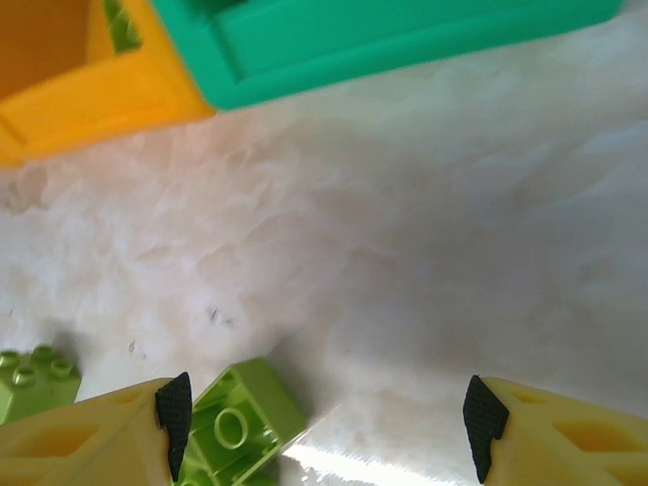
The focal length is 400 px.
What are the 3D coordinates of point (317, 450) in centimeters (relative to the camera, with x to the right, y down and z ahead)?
(-0.2, 7.4, 14.5)

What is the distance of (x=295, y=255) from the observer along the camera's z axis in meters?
0.15

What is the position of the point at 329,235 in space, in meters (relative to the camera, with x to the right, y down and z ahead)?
(0.002, -0.004, 0.150)

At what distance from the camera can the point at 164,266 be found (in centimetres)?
18.4

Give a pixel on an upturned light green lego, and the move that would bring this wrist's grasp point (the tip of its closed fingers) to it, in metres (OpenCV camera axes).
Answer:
[237,420], offset (-0.032, 0.027, 0.049)

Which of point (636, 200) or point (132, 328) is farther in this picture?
point (132, 328)

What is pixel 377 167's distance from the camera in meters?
0.14

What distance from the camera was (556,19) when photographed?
96mm

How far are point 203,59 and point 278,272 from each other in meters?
0.08

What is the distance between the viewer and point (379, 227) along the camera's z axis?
142mm

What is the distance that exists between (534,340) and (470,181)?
53 millimetres

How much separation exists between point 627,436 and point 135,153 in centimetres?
21.2

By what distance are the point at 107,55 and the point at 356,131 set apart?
0.497ft

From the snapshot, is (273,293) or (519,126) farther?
(273,293)

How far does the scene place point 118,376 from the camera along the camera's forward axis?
7.52 inches

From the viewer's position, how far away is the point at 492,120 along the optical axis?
12.8 centimetres

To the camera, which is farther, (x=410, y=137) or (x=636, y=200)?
(x=410, y=137)

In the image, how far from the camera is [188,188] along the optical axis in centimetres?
18.1
